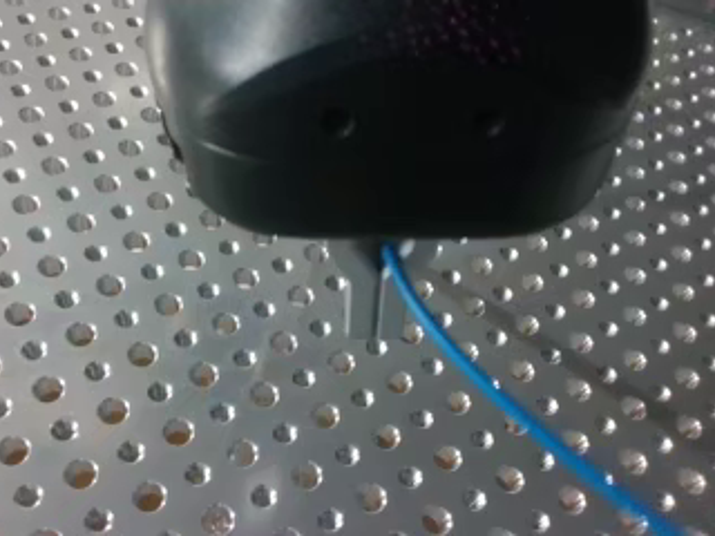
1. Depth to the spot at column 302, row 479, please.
That's 0.198 m.
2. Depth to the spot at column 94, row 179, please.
That's 0.245 m.
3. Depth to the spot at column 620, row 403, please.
That's 0.236 m.
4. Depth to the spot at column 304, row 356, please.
That's 0.221 m.
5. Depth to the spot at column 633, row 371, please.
That's 0.245 m.
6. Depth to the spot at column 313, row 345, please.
That's 0.224 m.
